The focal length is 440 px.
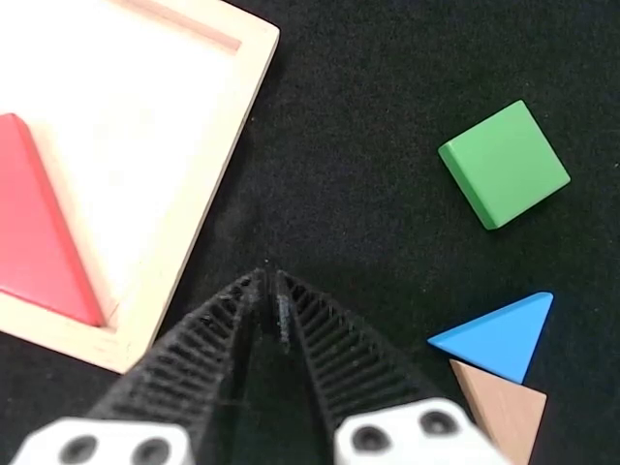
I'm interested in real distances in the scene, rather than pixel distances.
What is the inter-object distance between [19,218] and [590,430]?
20.8 cm

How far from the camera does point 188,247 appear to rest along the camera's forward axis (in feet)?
0.458

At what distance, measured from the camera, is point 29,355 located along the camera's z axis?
0.134 m

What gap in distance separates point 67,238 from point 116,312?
2.7 cm

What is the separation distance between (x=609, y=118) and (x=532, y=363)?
0.105m

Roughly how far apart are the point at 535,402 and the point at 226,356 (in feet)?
0.377

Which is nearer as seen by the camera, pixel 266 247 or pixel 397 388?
pixel 397 388

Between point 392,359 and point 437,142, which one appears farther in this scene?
point 437,142

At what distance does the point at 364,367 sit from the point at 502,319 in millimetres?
82

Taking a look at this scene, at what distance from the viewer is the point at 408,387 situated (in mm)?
87

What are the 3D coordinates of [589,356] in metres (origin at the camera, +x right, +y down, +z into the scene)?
(0.106, 0.049, 0.165)

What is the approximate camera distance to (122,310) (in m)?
0.138

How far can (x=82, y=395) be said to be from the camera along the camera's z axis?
135mm

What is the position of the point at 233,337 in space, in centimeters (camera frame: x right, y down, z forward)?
(-1.6, 2.6, 10.2)

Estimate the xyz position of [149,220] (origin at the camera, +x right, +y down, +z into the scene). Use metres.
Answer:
(-0.051, -0.002, 0.144)

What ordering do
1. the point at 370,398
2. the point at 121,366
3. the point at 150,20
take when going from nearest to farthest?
the point at 370,398, the point at 121,366, the point at 150,20

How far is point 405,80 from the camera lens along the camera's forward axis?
0.550 feet

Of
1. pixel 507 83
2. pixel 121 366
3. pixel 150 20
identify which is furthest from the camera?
pixel 507 83

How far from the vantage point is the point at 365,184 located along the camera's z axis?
0.159 m

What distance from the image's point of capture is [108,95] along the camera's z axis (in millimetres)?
147

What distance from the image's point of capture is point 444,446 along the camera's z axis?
0.073m
